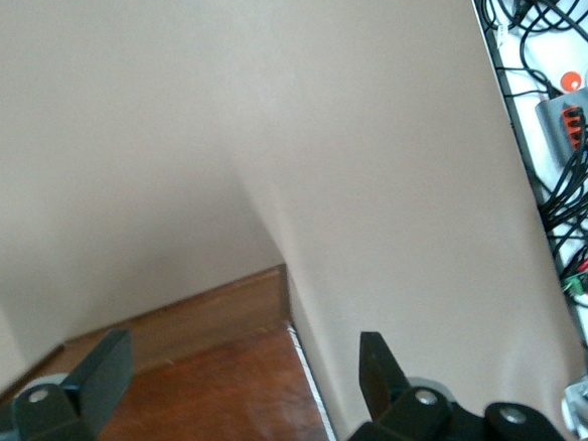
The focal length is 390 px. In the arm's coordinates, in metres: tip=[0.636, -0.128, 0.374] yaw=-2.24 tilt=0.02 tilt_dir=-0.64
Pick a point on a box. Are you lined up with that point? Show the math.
Box: at (226, 392)
Going straight down, the gripper lands at: (262, 230)
Offset right in the image ≈ -0.030 m
Offset up in the image ≈ -0.115 m
Image right, in the arm's axes = (cos(yaw), sin(yaw)) = (cos(-2.24), sin(-2.24)) = (-0.620, -0.784)
Image up, in the arm's axes = (-sin(yaw), cos(yaw)) = (0.784, -0.620)
Move = offset right × image right + offset up × image up = -0.030 × (-0.620, -0.784) + (-0.115) × (0.784, -0.620) = (-0.072, 0.095) m
New position = tip + move = (0.636, -0.128) + (-0.072, 0.095) = (0.564, -0.033) m
Distance to move = √((-0.072)² + 0.095²) = 0.119 m
Lined up (within 0.02 m)? 0.119 ≥ 0.02, so no
